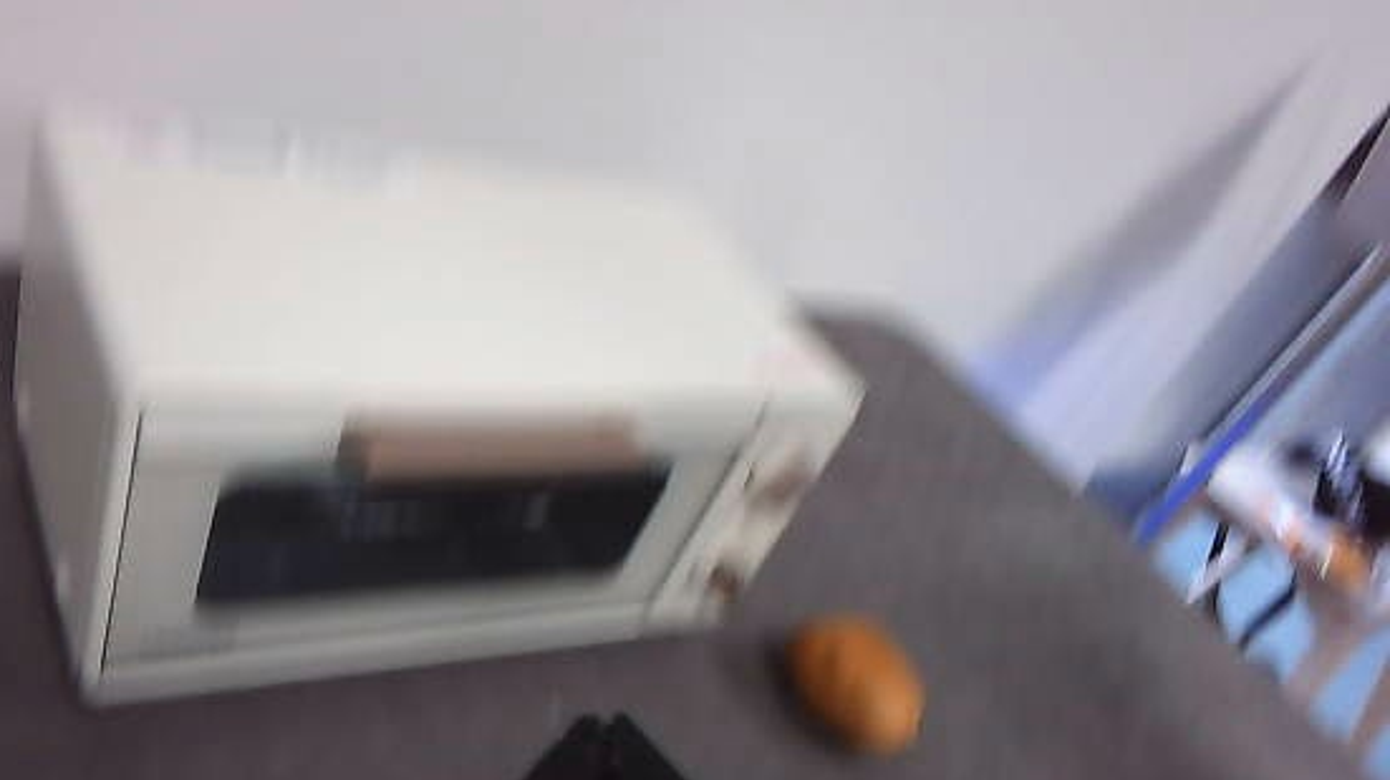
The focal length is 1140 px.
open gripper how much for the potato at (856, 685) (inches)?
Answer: 2.6 in.
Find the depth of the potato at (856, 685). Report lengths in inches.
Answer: 26.2 in.
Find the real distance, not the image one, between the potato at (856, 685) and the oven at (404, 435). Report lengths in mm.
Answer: 336 mm.
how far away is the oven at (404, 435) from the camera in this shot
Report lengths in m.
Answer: 0.452 m.
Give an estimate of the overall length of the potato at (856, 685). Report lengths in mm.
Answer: 93 mm.
